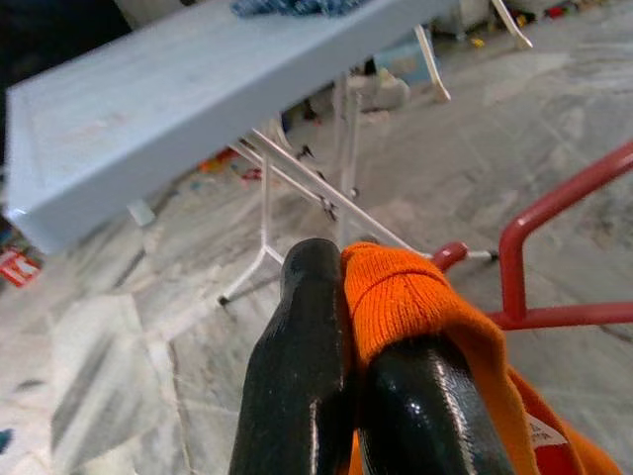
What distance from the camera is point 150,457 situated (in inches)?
35.57

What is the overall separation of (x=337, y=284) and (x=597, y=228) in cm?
112.0

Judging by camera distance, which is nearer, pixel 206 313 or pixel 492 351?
pixel 492 351

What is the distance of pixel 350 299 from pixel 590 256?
1.048 metres

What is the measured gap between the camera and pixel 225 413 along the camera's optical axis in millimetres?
925

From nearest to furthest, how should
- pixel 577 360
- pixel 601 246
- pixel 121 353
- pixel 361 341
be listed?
pixel 361 341 → pixel 577 360 → pixel 601 246 → pixel 121 353

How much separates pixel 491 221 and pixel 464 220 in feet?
0.228

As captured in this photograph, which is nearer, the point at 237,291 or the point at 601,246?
the point at 601,246

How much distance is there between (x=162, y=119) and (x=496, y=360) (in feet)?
1.233

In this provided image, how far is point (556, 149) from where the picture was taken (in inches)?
47.91

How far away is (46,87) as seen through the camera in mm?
751

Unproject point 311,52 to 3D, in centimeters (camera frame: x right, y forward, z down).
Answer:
(-1.0, 39.8, -18.1)

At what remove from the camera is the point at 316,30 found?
42.6 cm

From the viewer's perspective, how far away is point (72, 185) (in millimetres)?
327

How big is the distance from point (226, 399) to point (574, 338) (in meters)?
0.774

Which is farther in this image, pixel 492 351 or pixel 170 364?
pixel 170 364

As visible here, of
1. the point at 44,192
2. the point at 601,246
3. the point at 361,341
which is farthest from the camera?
the point at 601,246

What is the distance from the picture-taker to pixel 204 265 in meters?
1.353

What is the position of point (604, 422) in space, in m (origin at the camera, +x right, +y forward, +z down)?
(0.503, 0.711, 0.332)

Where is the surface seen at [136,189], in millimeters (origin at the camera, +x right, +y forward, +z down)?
(-162, 353, -40)

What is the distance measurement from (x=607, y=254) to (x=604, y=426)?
386 mm

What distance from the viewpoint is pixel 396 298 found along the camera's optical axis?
0.203 feet

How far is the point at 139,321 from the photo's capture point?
1.253m
